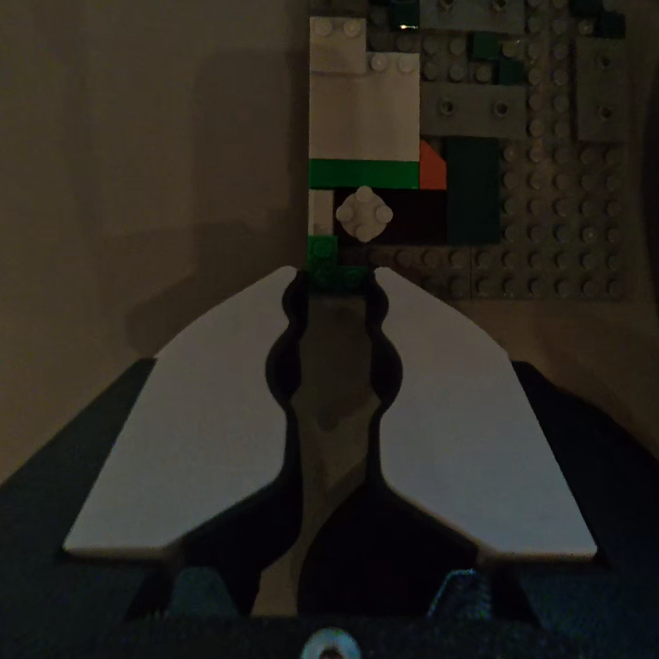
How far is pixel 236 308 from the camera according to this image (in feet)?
0.36

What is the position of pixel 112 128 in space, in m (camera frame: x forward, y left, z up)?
(0.153, 0.065, 0.061)

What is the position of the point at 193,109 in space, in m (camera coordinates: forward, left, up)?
(0.154, 0.041, 0.068)

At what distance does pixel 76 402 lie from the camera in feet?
0.52

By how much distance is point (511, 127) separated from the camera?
0.514ft

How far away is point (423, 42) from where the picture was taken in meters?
0.15

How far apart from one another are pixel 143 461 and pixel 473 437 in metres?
0.05

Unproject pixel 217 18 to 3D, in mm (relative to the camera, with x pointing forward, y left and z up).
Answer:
(152, 34, 95)

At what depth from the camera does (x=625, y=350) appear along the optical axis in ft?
0.55

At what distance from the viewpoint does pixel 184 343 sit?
0.323 feet

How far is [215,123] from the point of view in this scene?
0.15 metres

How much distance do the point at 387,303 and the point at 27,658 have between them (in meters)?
0.08

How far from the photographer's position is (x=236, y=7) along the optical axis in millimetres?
152

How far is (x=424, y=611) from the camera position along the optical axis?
0.15 m
